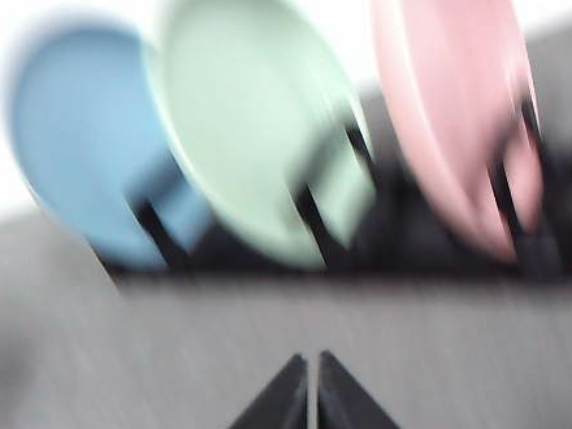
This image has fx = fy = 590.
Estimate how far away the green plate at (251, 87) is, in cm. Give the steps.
True size ≈ 19.2 cm
Edge pixels: (176, 1), (350, 237)
Apparent size = √((350 − 176)² + (237 − 1)²) = 293 px
Distance = focal length × true size ÷ apparent size = 590 × 19.2 ÷ 293 = 38.7 cm
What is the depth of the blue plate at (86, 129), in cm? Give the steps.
True size ≈ 19.8 cm
Edge pixels: (60, 31), (142, 268)
Apparent size = √((142 − 60)² + (268 − 31)²) = 251 px
Distance = focal length × true size ÷ apparent size = 590 × 19.8 ÷ 251 = 46.5 cm
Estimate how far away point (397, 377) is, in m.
0.319
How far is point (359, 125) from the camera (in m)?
0.472
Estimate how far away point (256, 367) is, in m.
0.367
